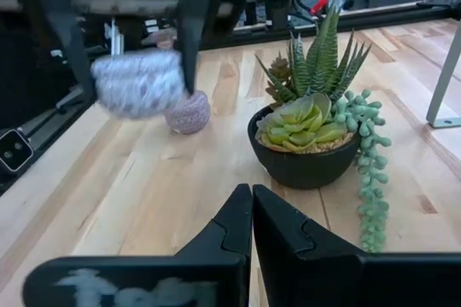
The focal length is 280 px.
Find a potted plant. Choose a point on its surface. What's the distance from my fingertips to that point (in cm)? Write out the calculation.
Where the fingertips would meet: pixel (257, 200), depth ≈ 10.9 cm
Potted plant: pixel (312, 131), depth ≈ 22.1 cm
Ahead = object depth - fingertip depth = 22.1 - 10.9 = 11.2 cm
Right of the fingertips ≈ 5.4 cm
Down from the fingertips ≈ -3.5 cm
Total distance = √(ahead² + right² + down²) = √(11.2² + 5.4² + (-3.5)²) = 12.9 cm
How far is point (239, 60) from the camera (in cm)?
57.8
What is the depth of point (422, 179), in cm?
25.2
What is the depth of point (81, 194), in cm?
30.9
